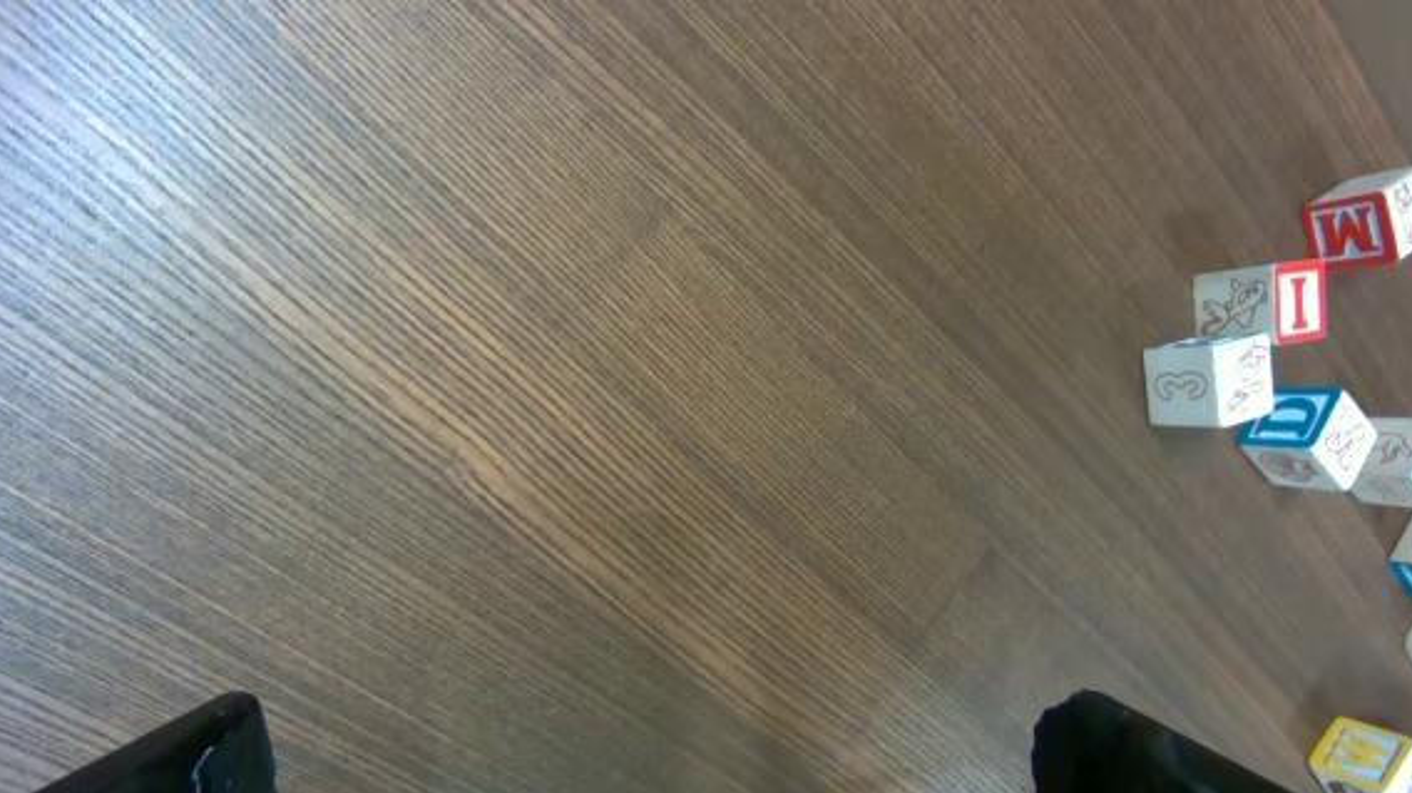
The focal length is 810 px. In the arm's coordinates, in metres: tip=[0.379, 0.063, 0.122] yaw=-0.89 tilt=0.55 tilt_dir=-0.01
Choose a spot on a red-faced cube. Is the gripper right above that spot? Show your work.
Red-faced cube: at (1370, 222)
Going straight down, the gripper lands at: (483, 552)
Offset right in the picture ≈ 0.348 m
Offset up in the picture ≈ 0.121 m
Picture right, in the arm's axes = (cos(yaw), sin(yaw)) = (cos(-0.89), sin(-0.89)) = (0.629, -0.777)
Picture up, in the arm's axes = (-sin(yaw), cos(yaw)) = (0.777, 0.629)
Move = offset right × picture right + offset up × picture up = 0.348 × (0.629, -0.777) + 0.121 × (0.777, 0.629) = (0.313, -0.194) m
Goal = tip + move = (0.379, 0.063) + (0.313, -0.194) = (0.692, -0.131) m
Distance to move = √(0.313² + (-0.194)²) = 0.368 m
Lined up (within 0.02 m)? 0.368 ≥ 0.02, so no
